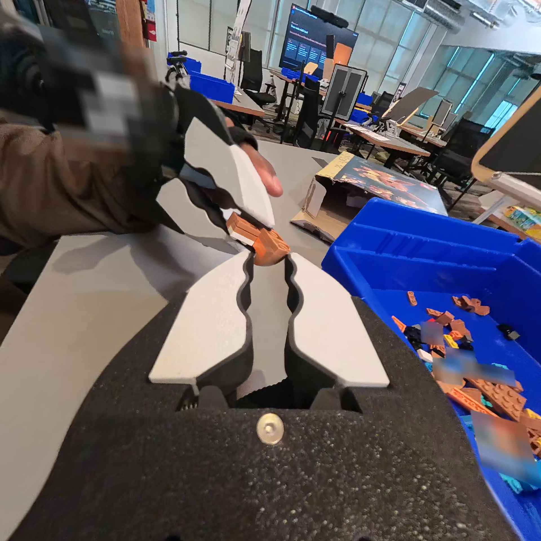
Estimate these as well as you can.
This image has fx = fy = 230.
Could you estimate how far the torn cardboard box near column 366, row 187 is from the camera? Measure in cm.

43.3 cm or so.

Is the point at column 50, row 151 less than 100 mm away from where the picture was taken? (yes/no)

no

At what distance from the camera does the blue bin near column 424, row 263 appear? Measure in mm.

264 mm, roughly.

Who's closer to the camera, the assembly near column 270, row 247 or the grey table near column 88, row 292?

Going with the assembly.

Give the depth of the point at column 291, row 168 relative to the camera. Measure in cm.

65.8 cm.

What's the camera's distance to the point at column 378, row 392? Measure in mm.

It's roughly 62 mm from the lens.

